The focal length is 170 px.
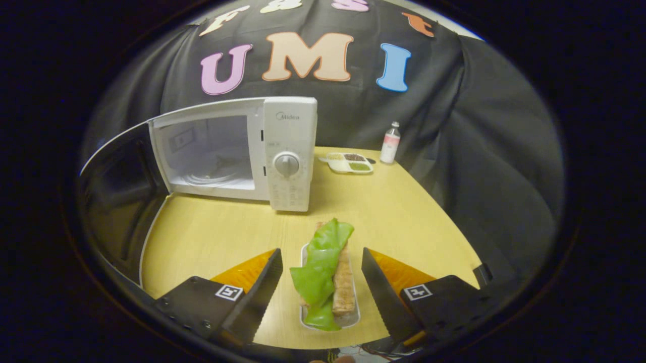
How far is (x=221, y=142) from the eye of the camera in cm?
30.1

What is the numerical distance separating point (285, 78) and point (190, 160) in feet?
1.623

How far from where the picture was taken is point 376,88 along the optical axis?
54.3 centimetres

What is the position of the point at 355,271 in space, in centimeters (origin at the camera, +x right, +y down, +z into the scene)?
(5.2, 16.6, 23.2)

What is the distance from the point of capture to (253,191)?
0.339m

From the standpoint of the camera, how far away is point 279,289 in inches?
7.47

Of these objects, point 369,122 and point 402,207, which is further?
point 369,122

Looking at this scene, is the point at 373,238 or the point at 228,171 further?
the point at 228,171

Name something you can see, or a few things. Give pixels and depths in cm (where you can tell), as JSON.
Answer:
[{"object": "small bottle", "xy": [390, 143], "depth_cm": 55.8}, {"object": "divided dish", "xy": [349, 162], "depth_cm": 56.6}, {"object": "table", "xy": [404, 212], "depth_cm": 37.8}, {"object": "green lettuce leaf", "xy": [323, 272]}, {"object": "shallow white tray", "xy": [303, 262]}, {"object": "microwave", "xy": [237, 151], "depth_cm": 32.0}]

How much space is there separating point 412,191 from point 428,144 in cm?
48.8

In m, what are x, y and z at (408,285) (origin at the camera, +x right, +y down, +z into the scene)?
(0.054, 0.073, 0.072)

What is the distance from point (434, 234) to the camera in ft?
1.014

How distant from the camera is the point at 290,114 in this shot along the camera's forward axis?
213 millimetres

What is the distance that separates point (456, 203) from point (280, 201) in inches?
36.23

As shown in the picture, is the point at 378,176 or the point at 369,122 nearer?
the point at 378,176

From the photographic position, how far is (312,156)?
270 millimetres

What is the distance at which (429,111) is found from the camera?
1.986 feet

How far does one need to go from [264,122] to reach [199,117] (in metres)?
0.155
